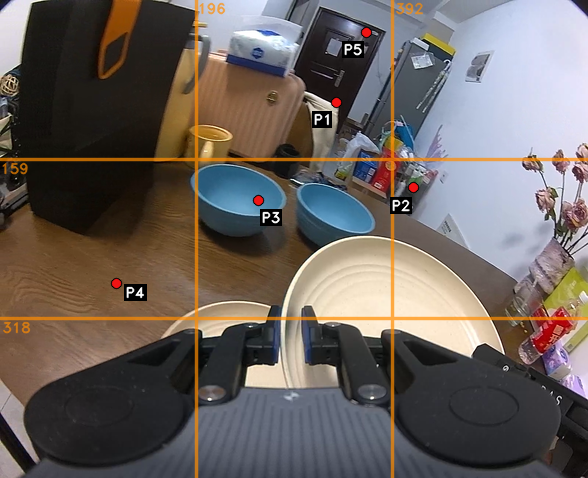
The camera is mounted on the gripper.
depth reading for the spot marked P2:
2.01m
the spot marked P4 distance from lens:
0.29m
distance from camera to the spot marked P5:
3.58m
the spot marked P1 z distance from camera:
4.44m
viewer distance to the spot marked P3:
0.48m
